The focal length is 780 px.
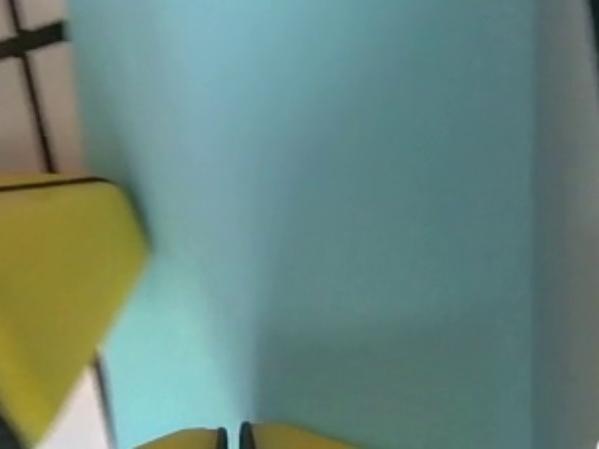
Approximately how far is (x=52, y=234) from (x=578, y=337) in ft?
0.24

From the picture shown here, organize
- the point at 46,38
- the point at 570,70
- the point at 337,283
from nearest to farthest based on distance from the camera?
the point at 570,70
the point at 337,283
the point at 46,38

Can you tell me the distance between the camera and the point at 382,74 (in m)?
0.10

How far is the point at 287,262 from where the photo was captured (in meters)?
0.12

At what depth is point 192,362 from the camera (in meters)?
0.14

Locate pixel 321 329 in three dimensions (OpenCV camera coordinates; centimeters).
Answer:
(0.3, 1.5, 11.8)

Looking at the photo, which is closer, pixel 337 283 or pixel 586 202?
pixel 586 202

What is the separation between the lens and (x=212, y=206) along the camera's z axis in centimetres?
12.4

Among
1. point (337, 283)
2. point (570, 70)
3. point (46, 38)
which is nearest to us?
point (570, 70)

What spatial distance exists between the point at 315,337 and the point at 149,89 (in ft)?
0.15

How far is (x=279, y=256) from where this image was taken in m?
0.12

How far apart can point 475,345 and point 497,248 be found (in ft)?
0.04

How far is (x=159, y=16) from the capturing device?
0.392ft

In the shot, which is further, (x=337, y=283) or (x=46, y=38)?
(x=46, y=38)

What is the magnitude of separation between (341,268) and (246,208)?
18 millimetres

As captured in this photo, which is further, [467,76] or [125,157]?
[125,157]

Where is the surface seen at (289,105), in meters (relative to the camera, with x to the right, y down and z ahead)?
(-0.002, -0.017, 0.110)

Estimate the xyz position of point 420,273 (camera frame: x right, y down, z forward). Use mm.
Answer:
(16, 6, 106)

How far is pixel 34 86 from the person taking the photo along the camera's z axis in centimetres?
14.1

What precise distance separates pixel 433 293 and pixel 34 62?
0.08 metres

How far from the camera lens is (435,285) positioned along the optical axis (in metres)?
0.10

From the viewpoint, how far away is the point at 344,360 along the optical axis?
0.12 m
